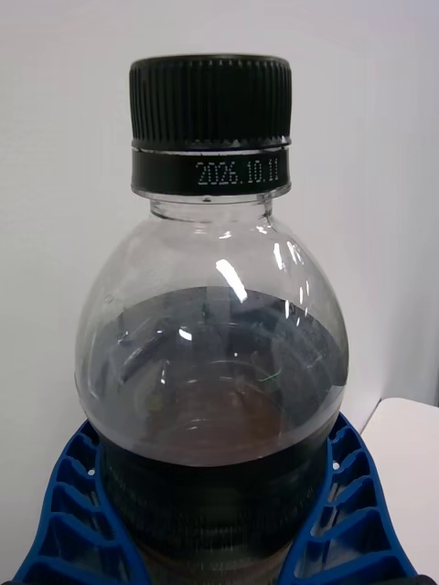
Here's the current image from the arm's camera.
Operator: How far does the spot at (x=292, y=17) sit from the spot at (x=33, y=113)? [centimetres]
Robot: 26.0
Operator: Distance from camera: which is greater, the spot at (x=40, y=339) or the spot at (x=292, y=17)?
Robot: spot at (x=292, y=17)
Operator: What's the z-distance of the spot at (x=33, y=113) from the camera? [centimetres]
Robot: 16.6
Operator: I'd like the distance from the camera to the spot at (x=38, y=345). [centimetres]
Robot: 18.4
Operator: The spot at (x=395, y=310) and the spot at (x=346, y=230): which of them is farther from the lens?
Robot: spot at (x=395, y=310)
Operator: Checking: how far is the spot at (x=104, y=202) from my camera right now? [centimetres]
Robot: 20.0
